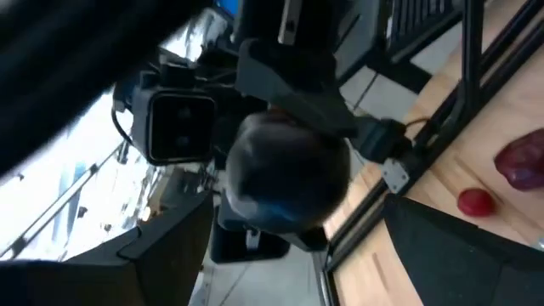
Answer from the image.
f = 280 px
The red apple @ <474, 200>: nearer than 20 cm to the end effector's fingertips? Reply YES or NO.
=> NO
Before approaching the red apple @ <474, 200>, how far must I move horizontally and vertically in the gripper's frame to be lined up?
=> 28.5 cm to the right; 14.4 cm down
